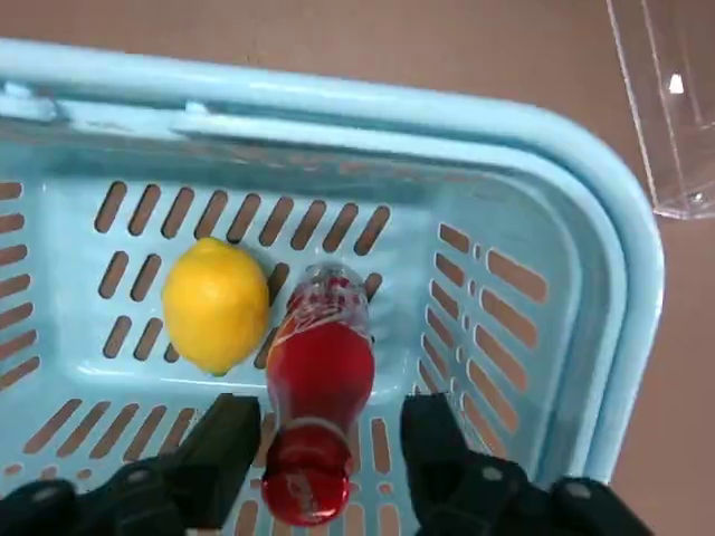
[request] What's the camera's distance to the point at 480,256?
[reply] 21 centimeters
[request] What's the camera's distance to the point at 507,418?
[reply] 18 centimeters
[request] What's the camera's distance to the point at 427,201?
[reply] 29 centimeters
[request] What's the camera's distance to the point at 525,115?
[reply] 11 centimeters
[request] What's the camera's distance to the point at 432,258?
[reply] 29 centimeters
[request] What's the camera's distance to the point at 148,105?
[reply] 11 centimeters
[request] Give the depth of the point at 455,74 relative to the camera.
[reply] 27 centimeters
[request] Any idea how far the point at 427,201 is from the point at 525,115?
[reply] 17 centimeters
